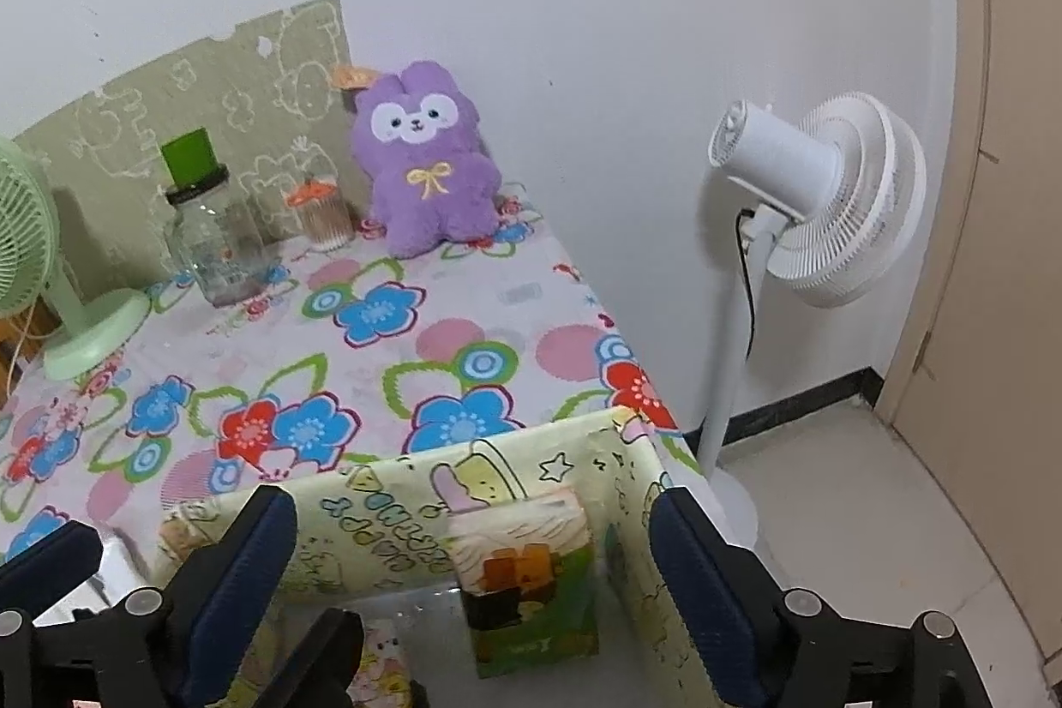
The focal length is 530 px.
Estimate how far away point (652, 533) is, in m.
0.11
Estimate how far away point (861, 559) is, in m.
0.80
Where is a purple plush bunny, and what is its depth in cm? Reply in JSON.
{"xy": [416, 139], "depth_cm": 49.3}
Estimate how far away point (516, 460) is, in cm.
19.3
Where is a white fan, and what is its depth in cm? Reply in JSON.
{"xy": [840, 182], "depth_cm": 48.1}
